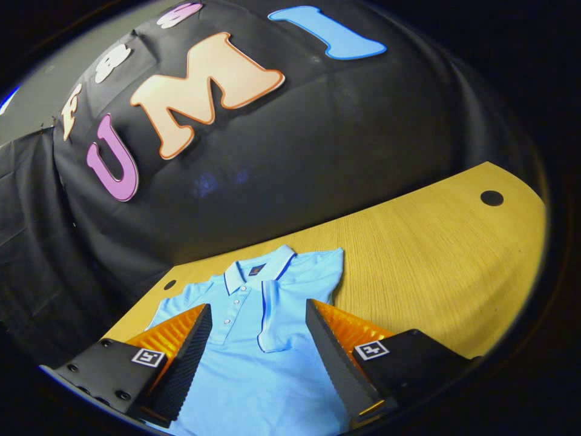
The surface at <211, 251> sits 551 mm from the camera.
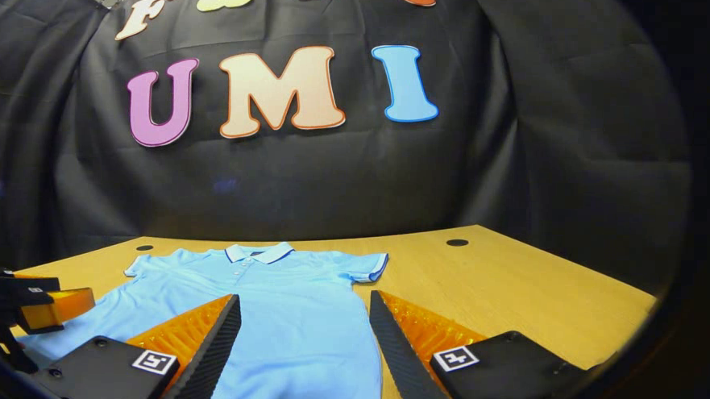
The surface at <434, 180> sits 741 mm from the camera.
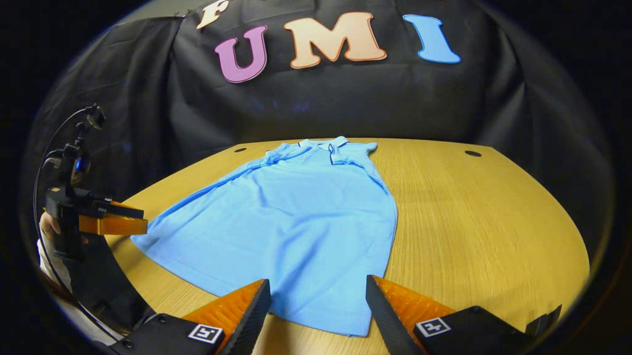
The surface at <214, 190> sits 398 mm from the camera.
